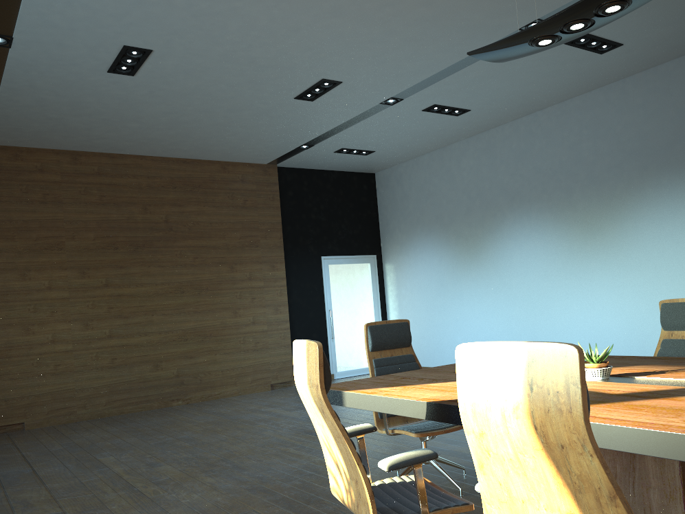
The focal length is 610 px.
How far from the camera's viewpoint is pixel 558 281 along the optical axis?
8.22 meters

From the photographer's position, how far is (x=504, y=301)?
900 centimetres

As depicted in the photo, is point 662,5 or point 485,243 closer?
point 662,5

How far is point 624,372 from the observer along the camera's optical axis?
3.05 meters

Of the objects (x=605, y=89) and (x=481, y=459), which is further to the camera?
(x=605, y=89)

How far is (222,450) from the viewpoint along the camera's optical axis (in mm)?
5629

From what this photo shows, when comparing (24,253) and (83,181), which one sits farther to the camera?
(83,181)

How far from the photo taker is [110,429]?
24.0 feet

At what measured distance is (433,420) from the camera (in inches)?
103

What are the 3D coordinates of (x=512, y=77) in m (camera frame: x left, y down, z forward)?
(-1.96, -2.06, 7.11)

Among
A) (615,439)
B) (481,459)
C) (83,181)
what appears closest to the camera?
(481,459)

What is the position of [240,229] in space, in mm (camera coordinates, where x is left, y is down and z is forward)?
(1639, -443, 9784)

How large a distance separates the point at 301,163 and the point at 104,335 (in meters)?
4.22

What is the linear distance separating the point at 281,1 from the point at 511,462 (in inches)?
171

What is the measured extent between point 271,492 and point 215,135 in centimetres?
546

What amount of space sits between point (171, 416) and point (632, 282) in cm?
606

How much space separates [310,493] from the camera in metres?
4.08

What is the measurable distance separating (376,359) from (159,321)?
18.0ft

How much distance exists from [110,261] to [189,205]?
58.1 inches

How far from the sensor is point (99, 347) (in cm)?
840

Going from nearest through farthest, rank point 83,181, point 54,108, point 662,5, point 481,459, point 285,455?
point 481,459
point 285,455
point 662,5
point 54,108
point 83,181

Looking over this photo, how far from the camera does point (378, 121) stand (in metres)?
8.37

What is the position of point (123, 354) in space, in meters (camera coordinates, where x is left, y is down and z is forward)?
(3.10, 1.38, 8.55)
